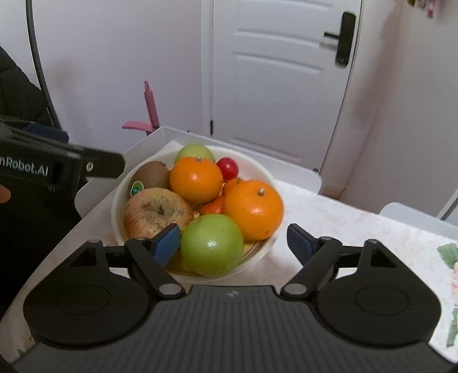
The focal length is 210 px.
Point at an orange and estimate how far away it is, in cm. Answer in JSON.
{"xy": [253, 203], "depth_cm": 18.7}
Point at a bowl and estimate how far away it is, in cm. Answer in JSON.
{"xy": [250, 169], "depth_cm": 28.8}
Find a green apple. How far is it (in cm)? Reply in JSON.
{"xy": [212, 240], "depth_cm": 15.3}
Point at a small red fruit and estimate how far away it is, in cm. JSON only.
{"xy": [228, 166], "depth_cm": 28.2}
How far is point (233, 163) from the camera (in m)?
0.287
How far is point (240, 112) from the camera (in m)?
1.241
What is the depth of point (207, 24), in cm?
94.7
